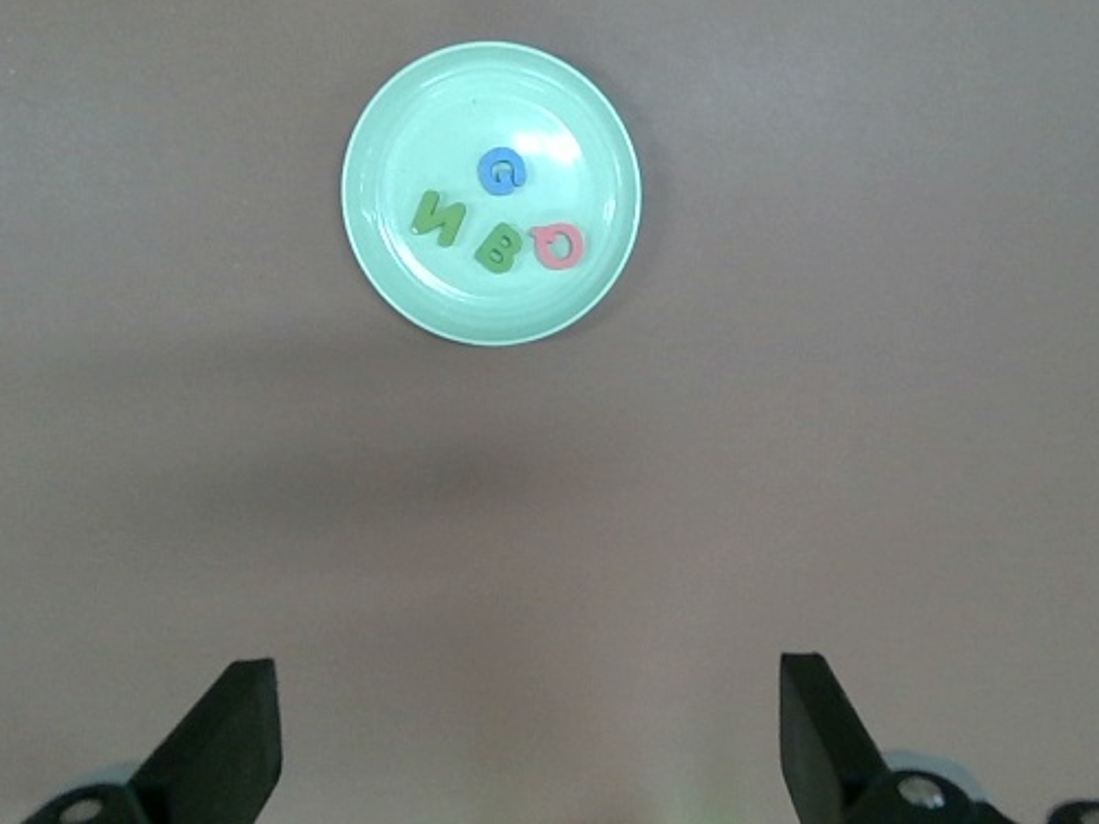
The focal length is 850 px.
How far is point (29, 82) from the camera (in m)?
0.572
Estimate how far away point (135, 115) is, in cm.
57.6
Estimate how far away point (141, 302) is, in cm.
60.0
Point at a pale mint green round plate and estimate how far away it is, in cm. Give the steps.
Pixel: (489, 172)
Edges: (492, 42), (492, 343)
Apparent size = 343 - 42 = 301 px
Physical size ~ 19.8 cm
Depth = focal length * physical size / apparent size = 850 * 19.8 / 301 = 55.9 cm
